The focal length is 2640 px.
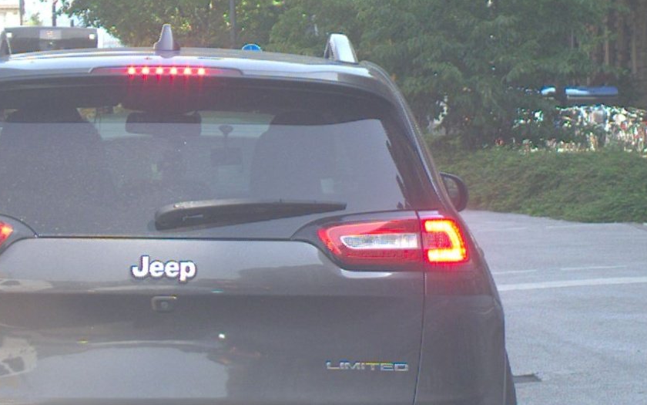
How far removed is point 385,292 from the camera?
250 inches

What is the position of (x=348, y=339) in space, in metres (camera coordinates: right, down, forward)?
(0.06, 0.32, 6.32)

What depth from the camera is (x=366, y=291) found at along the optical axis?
6.34m

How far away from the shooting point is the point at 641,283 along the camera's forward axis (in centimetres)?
1907

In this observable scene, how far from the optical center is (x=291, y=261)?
20.8 ft

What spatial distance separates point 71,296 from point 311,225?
60cm

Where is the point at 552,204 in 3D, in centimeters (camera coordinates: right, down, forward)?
(256, 2, 2976)

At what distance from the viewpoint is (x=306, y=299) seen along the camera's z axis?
6.24 m

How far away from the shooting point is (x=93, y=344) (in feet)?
20.5

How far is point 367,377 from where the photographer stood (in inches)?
250

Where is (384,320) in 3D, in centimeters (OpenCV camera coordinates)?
(15, 28, 636)

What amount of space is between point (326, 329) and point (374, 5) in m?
35.7

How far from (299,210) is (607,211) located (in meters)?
21.1

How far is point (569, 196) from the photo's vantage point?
29.5 meters

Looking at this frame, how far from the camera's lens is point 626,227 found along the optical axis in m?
26.0
